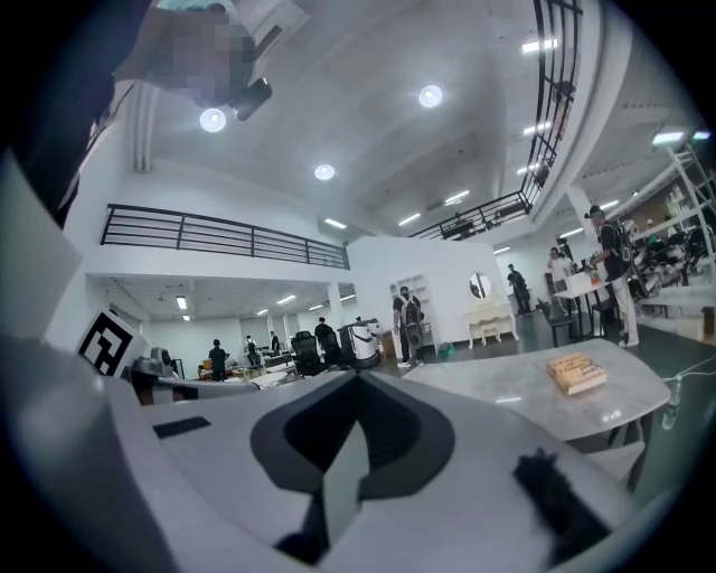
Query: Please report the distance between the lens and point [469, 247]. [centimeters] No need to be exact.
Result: 340 cm
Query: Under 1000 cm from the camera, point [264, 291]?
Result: Yep
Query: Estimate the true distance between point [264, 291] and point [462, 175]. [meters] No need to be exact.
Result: 7.73 m
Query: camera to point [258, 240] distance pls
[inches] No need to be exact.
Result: 135 in
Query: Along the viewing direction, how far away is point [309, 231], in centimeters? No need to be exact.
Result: 472 cm
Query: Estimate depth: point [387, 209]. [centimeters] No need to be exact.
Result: 652 cm
